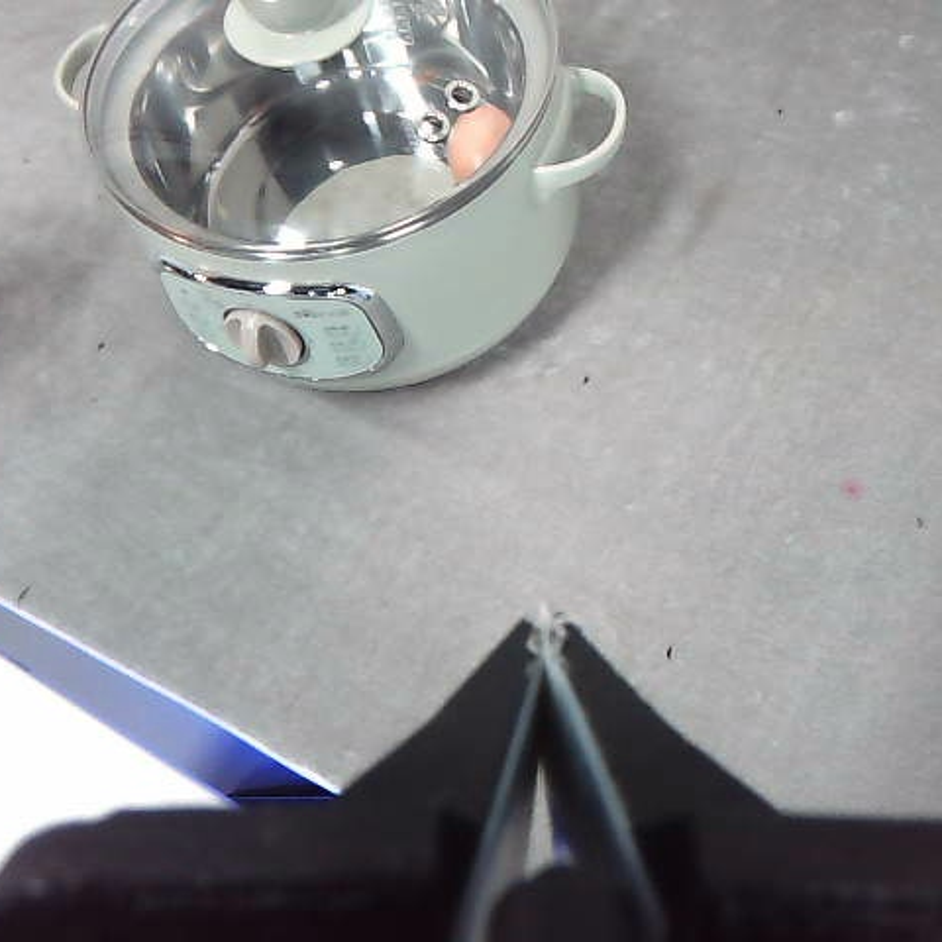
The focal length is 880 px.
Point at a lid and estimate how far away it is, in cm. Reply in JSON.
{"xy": [338, 152], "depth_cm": 55.0}
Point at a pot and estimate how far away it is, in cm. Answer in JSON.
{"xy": [352, 210], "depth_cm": 54.4}
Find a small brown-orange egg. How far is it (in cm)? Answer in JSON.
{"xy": [479, 132], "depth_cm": 49.6}
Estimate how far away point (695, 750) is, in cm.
9.0
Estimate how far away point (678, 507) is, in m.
0.473
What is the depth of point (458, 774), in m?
0.085
